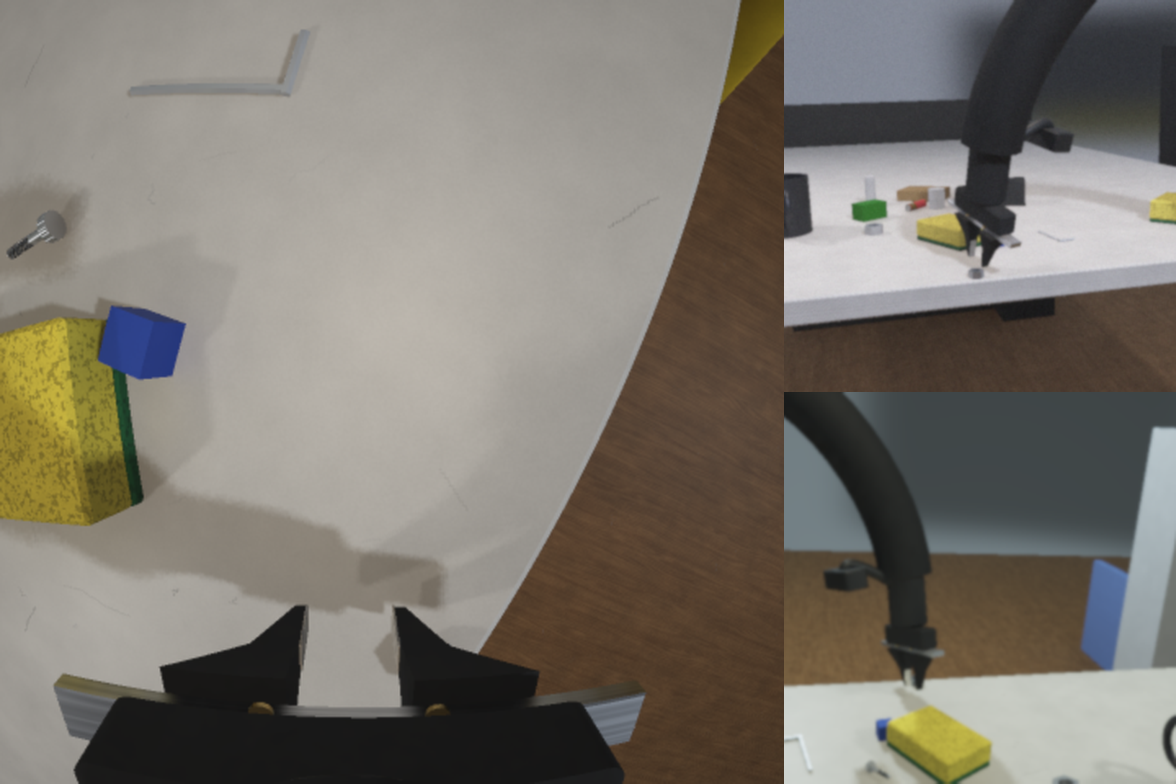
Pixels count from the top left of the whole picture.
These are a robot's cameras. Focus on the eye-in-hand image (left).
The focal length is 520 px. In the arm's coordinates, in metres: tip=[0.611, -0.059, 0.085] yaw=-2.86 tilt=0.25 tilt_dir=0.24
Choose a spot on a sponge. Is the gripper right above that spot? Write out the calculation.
Sponge: pixel (31, 427)
Spot straight below the gripper: (357, 602)
Offset right in the picture ≈ -0.098 m
Offset up in the picture ≈ 0.052 m
Picture right, in the arm's axes = (cos(yaw), sin(yaw)) = (cos(-2.86), sin(-2.86)) = (-0.961, -0.278)
Picture up, in the arm's axes = (-sin(yaw), cos(yaw)) = (0.278, -0.961)
Move = offset right × picture right + offset up × picture up = -0.098 × (-0.961, -0.278) + 0.052 × (0.278, -0.961) = (0.109, -0.023) m
Goal = tip + move = (0.611, -0.059) + (0.109, -0.023) = (0.720, -0.082) m
Length of the move = √(0.109² + (-0.023)²) = 0.111 m
Lined up (within 0.02 m)? 0.111 ≥ 0.02, so no
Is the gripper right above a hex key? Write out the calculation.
Hex key: pixel (236, 87)
Spot straight below the gripper: (357, 602)
Offset right in the picture ≈ -0.043 m
Offset up in the picture ≈ 0.161 m
Picture right, in the arm's axes = (cos(yaw), sin(yaw)) = (cos(-2.86), sin(-2.86)) = (-0.961, -0.278)
Picture up, in the arm's axes = (-sin(yaw), cos(yaw)) = (0.278, -0.961)
Move = offset right × picture right + offset up × picture up = -0.043 × (-0.961, -0.278) + 0.161 × (0.278, -0.961) = (0.086, -0.143) m
Goal = tip + move = (0.611, -0.059) + (0.086, -0.143) = (0.697, -0.202) m
Length of the move = √(0.086² + (-0.143)²) = 0.167 m
Lined up (within 0.02 m)? 0.167 ≥ 0.02, so no
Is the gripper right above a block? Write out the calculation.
Block: pixel (141, 341)
Spot straight below the gripper: (357, 602)
Offset right in the picture ≈ -0.062 m
Offset up in the picture ≈ 0.078 m
Picture right, in the arm's axes = (cos(yaw), sin(yaw)) = (cos(-2.86), sin(-2.86)) = (-0.961, -0.278)
Picture up, in the arm's axes = (-sin(yaw), cos(yaw)) = (0.278, -0.961)
Move = offset right × picture right + offset up × picture up = -0.062 × (-0.961, -0.278) + 0.078 × (0.278, -0.961) = (0.081, -0.058) m
Goal = tip + move = (0.611, -0.059) + (0.081, -0.058) = (0.692, -0.117) m
Length of the move = √(0.081² + (-0.058)²) = 0.100 m
Lined up (within 0.02 m)? 0.100 ≥ 0.02, so no
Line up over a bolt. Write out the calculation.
Bolt: pixel (48, 230)
Spot straight below the gripper: (357, 602)
Offset right in the picture ≈ -0.114 m
Offset up in the picture ≈ 0.118 m
Picture right, in the arm's axes = (cos(yaw), sin(yaw)) = (cos(-2.86), sin(-2.86)) = (-0.961, -0.278)
Picture up, in the arm's axes = (-sin(yaw), cos(yaw)) = (0.278, -0.961)
Move = offset right × picture right + offset up × picture up = -0.114 × (-0.961, -0.278) + 0.118 × (0.278, -0.961) = (0.142, -0.082) m
Goal = tip + move = (0.611, -0.059) + (0.142, -0.082) = (0.753, -0.141) m
Length of the move = √(0.142² + (-0.082)²) = 0.164 m
Lined up already (within 0.02 m)? 0.164 ≥ 0.02, so no
